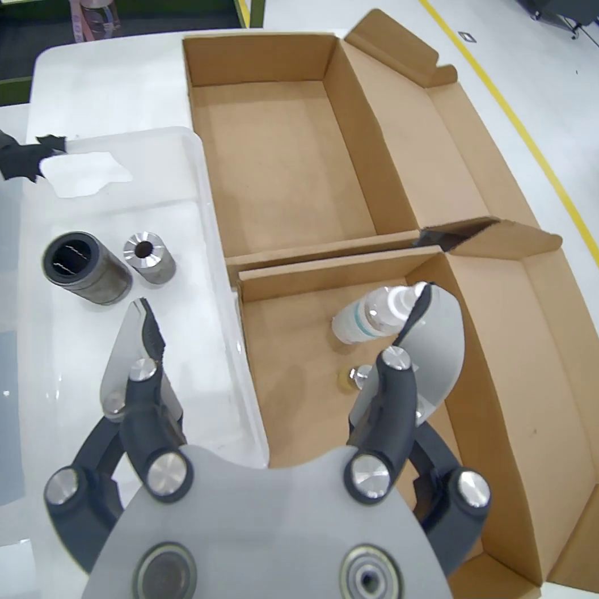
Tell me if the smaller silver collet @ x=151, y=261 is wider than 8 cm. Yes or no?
no
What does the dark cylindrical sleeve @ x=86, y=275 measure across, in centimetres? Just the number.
5.1
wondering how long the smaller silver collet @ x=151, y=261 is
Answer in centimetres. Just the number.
5.7
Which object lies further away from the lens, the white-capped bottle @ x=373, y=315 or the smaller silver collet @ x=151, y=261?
smaller silver collet
